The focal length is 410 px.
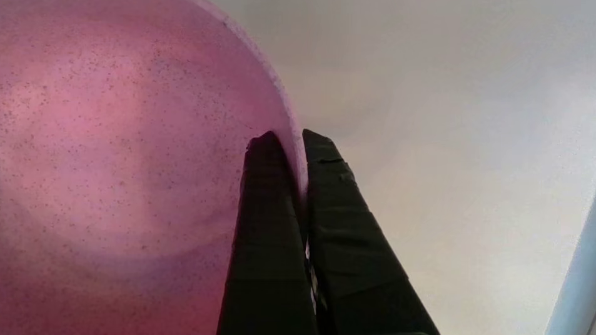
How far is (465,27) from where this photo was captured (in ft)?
0.557

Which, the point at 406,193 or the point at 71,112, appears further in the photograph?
the point at 406,193

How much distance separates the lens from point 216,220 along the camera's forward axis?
0.170m

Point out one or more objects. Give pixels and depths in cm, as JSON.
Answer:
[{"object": "pink bowl", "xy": [60, 154], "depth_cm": 16.0}]

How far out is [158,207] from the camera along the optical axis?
172mm

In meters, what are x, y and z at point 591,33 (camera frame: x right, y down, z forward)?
(0.107, -0.049, 0.157)

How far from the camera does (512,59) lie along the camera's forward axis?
0.170 m

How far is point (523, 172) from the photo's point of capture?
0.190 meters

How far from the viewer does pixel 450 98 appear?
18.5 cm

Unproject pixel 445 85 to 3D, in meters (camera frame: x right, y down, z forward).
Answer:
(0.064, -0.036, 0.183)

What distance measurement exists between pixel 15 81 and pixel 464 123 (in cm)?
18.6

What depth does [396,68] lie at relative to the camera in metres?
0.187

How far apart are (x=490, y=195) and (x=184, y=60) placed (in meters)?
0.153

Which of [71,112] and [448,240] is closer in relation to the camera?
[71,112]

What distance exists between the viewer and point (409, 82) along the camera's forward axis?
188 millimetres

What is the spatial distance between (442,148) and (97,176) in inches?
6.21

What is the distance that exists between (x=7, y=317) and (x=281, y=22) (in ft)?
0.551

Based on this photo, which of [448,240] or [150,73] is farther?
[448,240]
